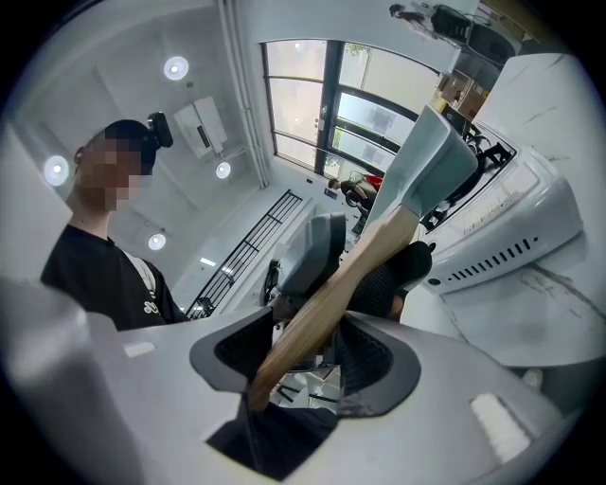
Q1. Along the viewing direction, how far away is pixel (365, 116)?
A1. 86.9 inches.

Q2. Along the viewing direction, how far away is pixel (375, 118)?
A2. 84.1 inches.

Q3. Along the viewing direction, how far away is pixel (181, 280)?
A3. 196.8 inches.

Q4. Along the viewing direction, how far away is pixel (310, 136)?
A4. 132.4 inches.

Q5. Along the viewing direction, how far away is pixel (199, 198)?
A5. 170.3 inches.

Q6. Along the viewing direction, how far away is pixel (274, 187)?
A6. 214.4 inches.

